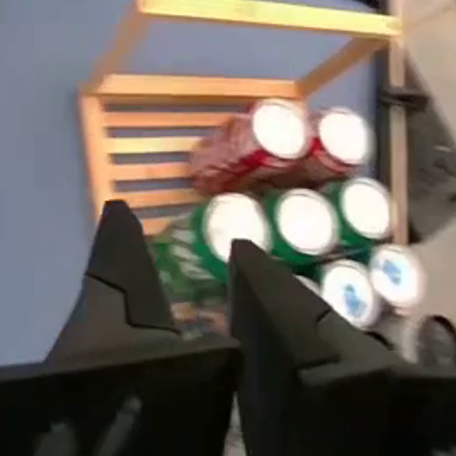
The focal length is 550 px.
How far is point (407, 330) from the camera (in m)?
0.42
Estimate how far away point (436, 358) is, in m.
0.41
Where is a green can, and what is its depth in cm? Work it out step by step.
Location: (358, 194)
Edges: (351, 179), (375, 246)
Size in the image = sqrt((375 - 351)^2 + (246 - 179)^2) = 71 px
Actual size: about 6.1 cm
Depth = focal length * actual size / size in the image = 550 * 6.1 / 71 = 47.3 cm
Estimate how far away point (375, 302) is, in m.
0.43
